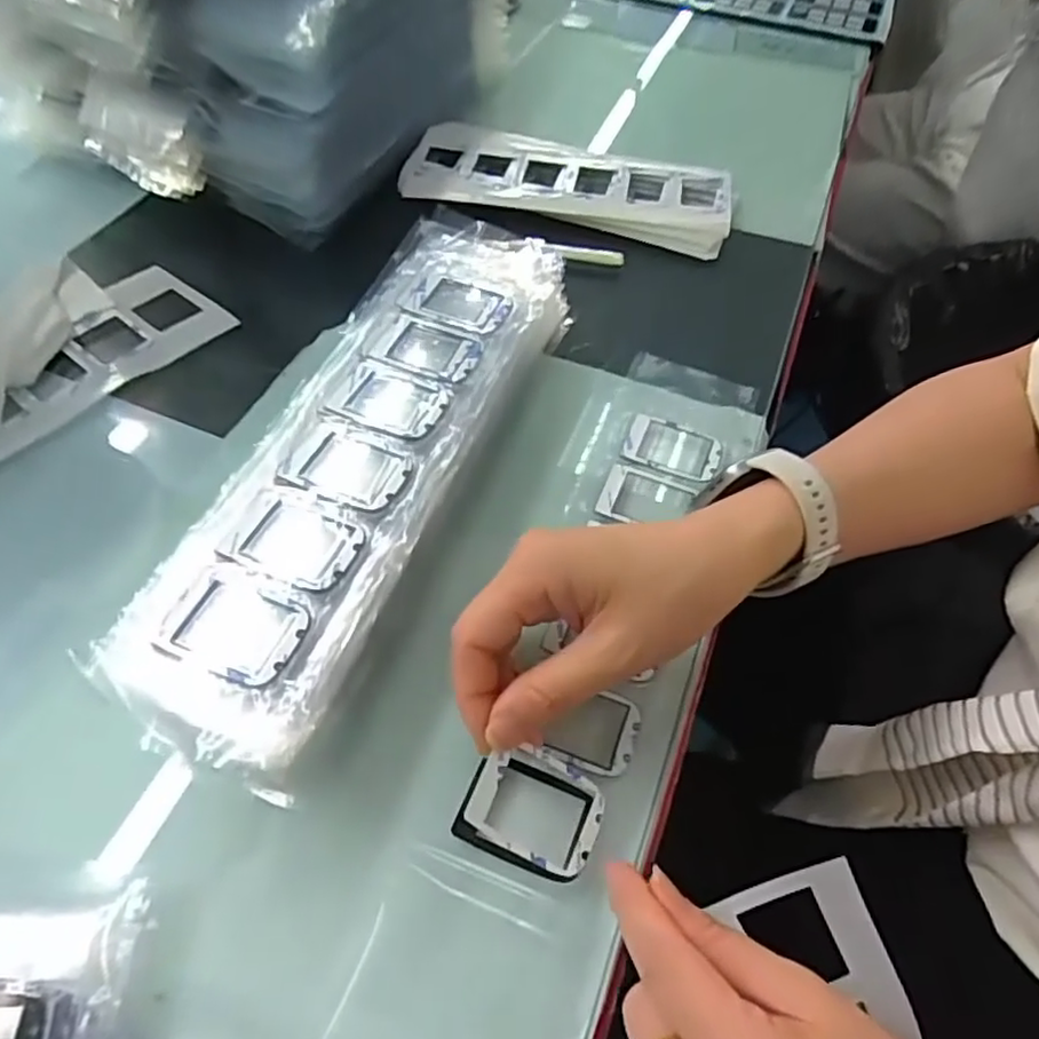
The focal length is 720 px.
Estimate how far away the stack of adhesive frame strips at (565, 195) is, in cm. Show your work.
Opposite edges: (411, 152), (731, 219)
True size: about 24.0 cm
Size in pixels = sqrt((731 - 411)^2 + (219 - 152)^2) = 327 px
Depth = focal length * true size / size in pixels = 720 * 24.0 / 327 = 52.8 cm
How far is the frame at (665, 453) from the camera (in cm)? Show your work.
Opposite edges: (627, 434), (719, 466)
True size: about 5.3 cm
Size in pixels = sqrt((719 - 627)^2 + (466 - 434)^2) = 97 px
Depth = focal length * true size / size in pixels = 720 * 5.3 / 97 = 39.3 cm
